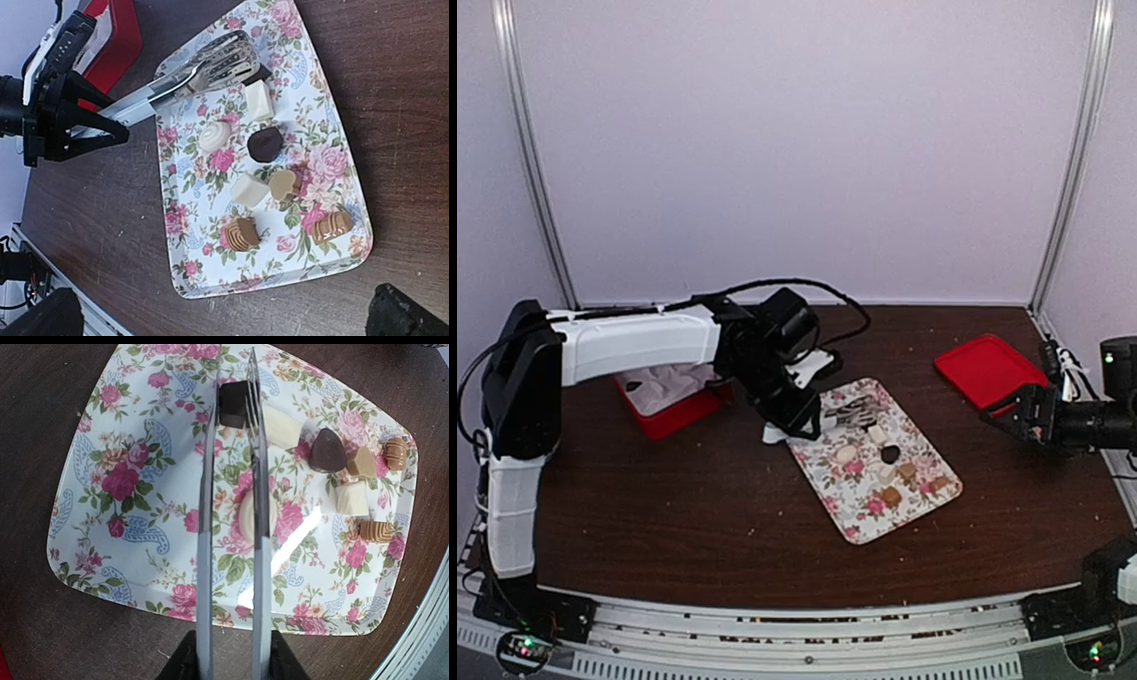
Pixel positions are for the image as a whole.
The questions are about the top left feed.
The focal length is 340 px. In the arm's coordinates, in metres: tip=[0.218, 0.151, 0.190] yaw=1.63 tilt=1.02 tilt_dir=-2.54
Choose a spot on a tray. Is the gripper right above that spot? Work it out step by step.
Tray: at (195, 232)
Where the gripper would land: (381, 273)
Gap right in the picture: about -0.187 m
Gap up in the picture: about 0.052 m
Picture right, in the arm's axes = (cos(yaw), sin(yaw)) = (cos(1.63), sin(1.63)) = (-0.059, 0.998)
Picture up, in the arm's axes = (-sin(yaw), cos(yaw)) = (-0.998, -0.059)
Move = gap right * picture right + gap up * picture up = -0.187 * (-0.059, 0.998) + 0.052 * (-0.998, -0.059) = (-0.041, -0.190) m
New position = tip + move = (0.218, 0.151) + (-0.041, -0.190) = (0.177, -0.039) m
Length of the move = sqrt((-0.041)^2 + (-0.190)^2) = 0.194 m
Lined up (within 0.02 m)? 0.194 >= 0.02, so no
